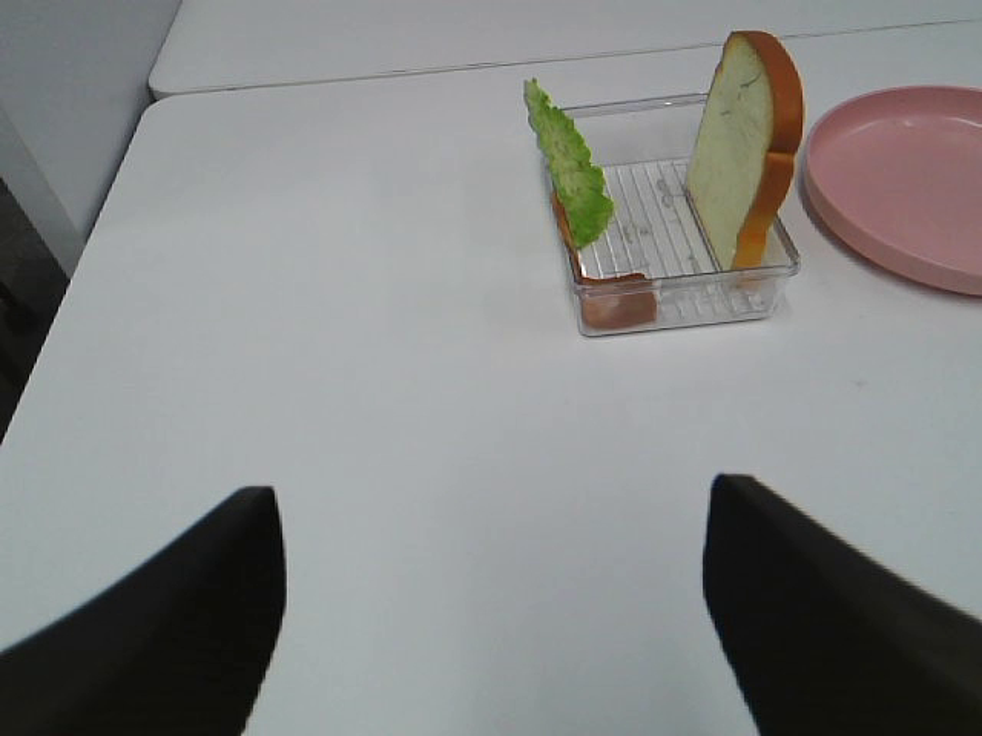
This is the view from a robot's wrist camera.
In which lateral direction, left or right, does the bread slice at (741, 167) sit relative to the gripper? right
Please tell me the depth of the bread slice at (741, 167) as seen from the camera. 0.458 m
